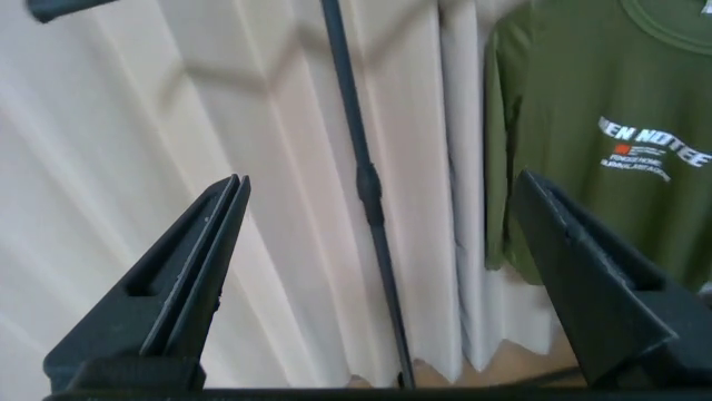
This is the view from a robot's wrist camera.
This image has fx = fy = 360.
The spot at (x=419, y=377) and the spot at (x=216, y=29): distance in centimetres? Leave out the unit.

104.9

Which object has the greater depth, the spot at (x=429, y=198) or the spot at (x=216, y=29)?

spot at (x=429, y=198)

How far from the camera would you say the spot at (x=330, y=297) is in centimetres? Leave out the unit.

92.5

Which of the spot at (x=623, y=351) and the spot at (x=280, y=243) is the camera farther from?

spot at (x=280, y=243)

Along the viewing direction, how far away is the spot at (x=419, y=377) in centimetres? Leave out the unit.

109.5

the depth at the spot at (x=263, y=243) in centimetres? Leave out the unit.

73.1

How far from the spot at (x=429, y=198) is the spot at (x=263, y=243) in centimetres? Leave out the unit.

34.6

